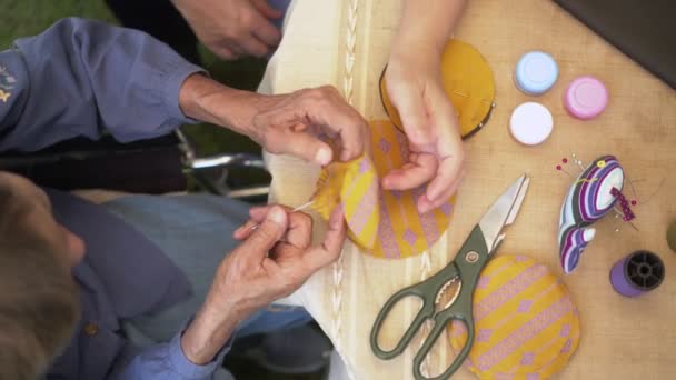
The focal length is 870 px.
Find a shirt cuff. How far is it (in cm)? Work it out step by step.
Pixel: (176, 85)
Endpoints: (176, 119), (179, 57)
Apparent size = √((179 - 176)² + (119 - 57)²) = 62 px
Real size ≈ 6.1 cm
Distance = focal length · real size / apparent size = 870 · 6.1 / 62 = 85.6 cm
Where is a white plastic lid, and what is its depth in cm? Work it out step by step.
Pixel: (530, 123)
Endpoints: (513, 136), (548, 111)
Apparent size = √((548 - 513)² + (136 - 111)²) = 43 px
Real size ≈ 3.9 cm
Distance = focal length · real size / apparent size = 870 · 3.9 / 43 = 78.9 cm
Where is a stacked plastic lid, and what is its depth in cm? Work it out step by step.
Pixel: (536, 72)
Endpoints: (523, 91), (548, 55)
Apparent size = √((548 - 523)² + (91 - 55)²) = 44 px
Real size ≈ 4.0 cm
Distance = focal length · real size / apparent size = 870 · 4.0 / 44 = 79.1 cm
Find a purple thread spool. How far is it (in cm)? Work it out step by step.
Pixel: (637, 273)
Endpoints: (612, 283), (663, 263)
Apparent size = √((663 - 612)² + (283 - 263)²) = 55 px
Real size ≈ 4.7 cm
Distance = focal length · real size / apparent size = 870 · 4.7 / 55 = 74.3 cm
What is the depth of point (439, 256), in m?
0.763
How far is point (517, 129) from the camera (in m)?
0.773
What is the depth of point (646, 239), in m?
0.767
